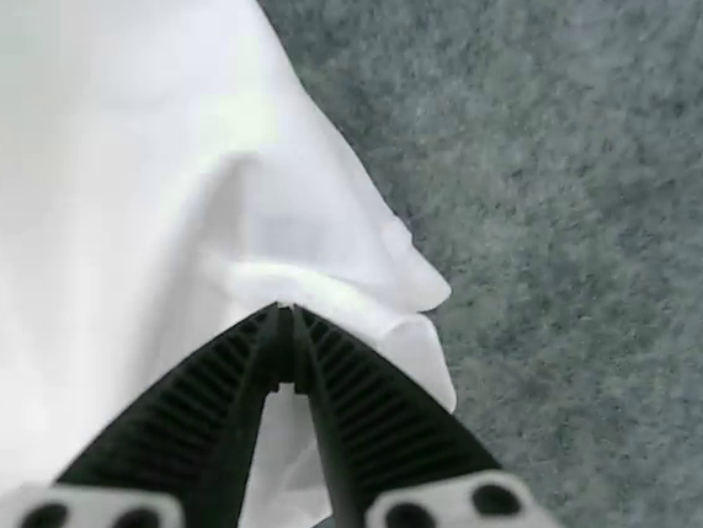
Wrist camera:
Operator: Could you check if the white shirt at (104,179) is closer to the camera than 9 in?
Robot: Yes
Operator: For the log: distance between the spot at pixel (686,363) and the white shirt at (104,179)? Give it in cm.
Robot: About 17.7 cm apart.
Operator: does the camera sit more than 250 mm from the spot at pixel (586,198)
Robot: No
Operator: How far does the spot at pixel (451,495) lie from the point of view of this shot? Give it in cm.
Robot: The depth is 7.8 cm.
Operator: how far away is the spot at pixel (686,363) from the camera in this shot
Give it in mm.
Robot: The camera is 179 mm from the spot at pixel (686,363).
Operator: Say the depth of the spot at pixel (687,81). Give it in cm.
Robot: About 14.3 cm from the camera.
